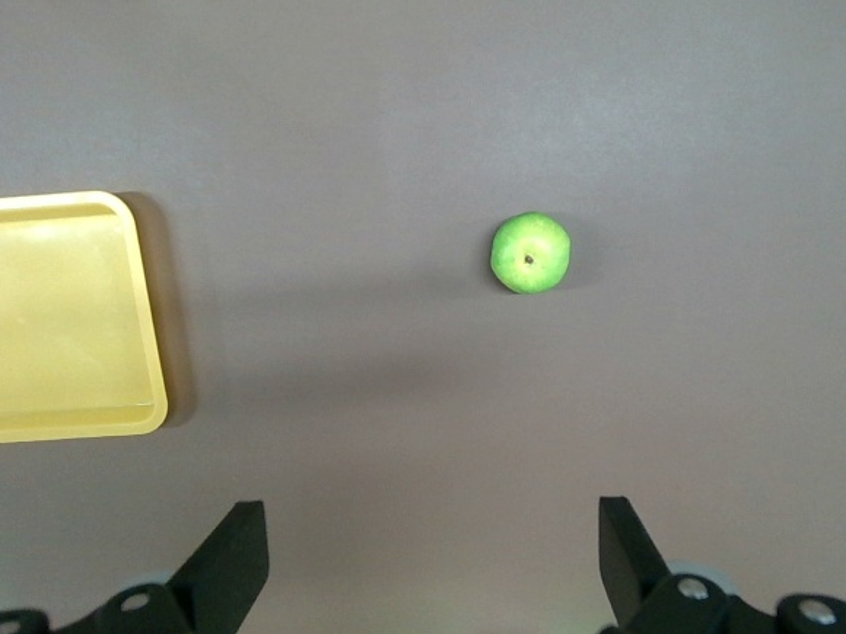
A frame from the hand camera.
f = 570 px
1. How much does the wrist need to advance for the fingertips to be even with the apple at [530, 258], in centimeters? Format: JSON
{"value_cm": 37.7}
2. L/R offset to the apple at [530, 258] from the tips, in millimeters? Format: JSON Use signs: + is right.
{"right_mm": 71}
